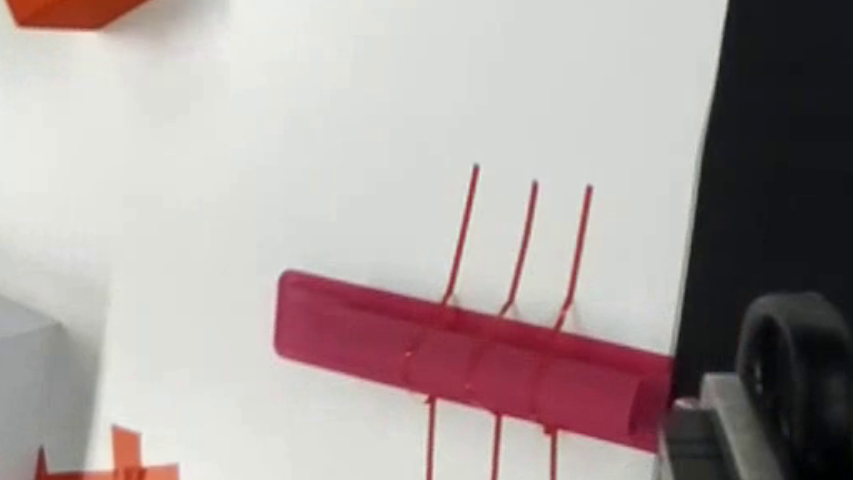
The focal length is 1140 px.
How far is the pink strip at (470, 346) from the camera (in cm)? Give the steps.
Physical size ≈ 4.1 cm
Endpoints: (458, 401), (478, 314)
Size in the image = √((478 - 458)² + (401 - 314)²) = 89 px
Distance = focal length × physical size / size in the image = 1140 × 4.1 / 89 = 52.5 cm
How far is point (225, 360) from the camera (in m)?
0.560
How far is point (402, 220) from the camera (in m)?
0.512
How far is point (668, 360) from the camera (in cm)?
47.9
